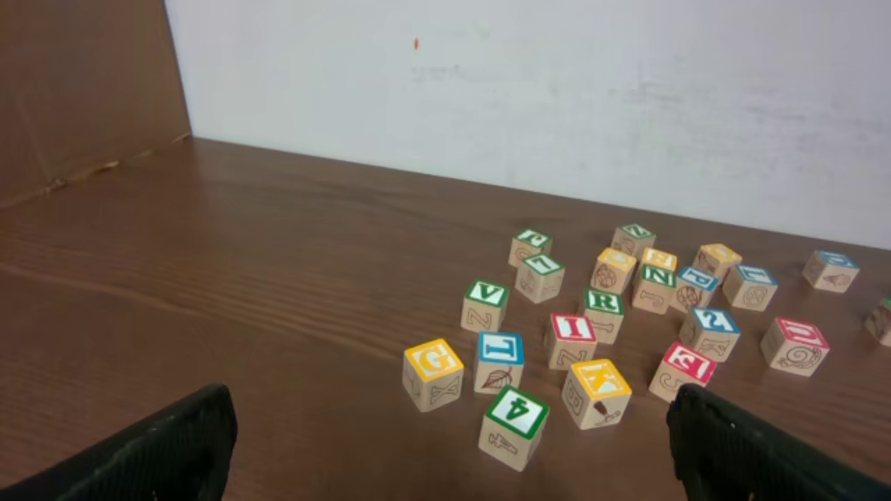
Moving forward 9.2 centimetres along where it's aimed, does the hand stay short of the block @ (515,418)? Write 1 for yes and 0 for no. 1
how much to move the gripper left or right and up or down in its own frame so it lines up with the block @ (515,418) 3.9 centimetres right and 12.8 centimetres down
